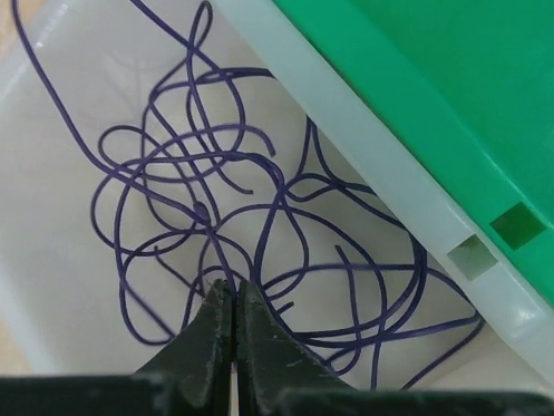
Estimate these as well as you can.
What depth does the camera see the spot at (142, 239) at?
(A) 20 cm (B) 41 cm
A
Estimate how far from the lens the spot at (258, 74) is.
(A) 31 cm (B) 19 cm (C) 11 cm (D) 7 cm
B
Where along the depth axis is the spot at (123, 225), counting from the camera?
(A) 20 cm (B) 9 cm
A
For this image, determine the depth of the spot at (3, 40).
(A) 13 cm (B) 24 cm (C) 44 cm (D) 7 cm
B
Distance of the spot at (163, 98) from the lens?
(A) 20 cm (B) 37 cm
A
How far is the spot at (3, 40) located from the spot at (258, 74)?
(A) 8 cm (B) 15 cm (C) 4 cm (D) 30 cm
B
